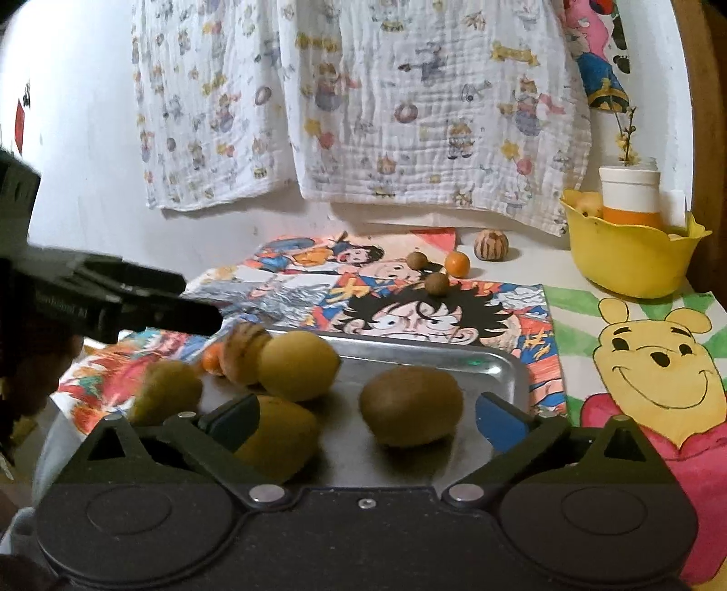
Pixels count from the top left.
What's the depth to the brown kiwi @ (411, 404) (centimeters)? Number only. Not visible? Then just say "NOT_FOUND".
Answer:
19
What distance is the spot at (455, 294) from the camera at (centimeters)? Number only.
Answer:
39
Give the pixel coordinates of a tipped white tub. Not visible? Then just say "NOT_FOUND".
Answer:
NOT_FOUND
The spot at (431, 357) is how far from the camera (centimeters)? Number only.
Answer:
28
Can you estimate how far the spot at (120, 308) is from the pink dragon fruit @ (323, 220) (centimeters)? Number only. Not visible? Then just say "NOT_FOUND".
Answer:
NOT_FOUND
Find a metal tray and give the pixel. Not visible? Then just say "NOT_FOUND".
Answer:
(495, 363)
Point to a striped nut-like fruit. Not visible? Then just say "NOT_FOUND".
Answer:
(243, 352)
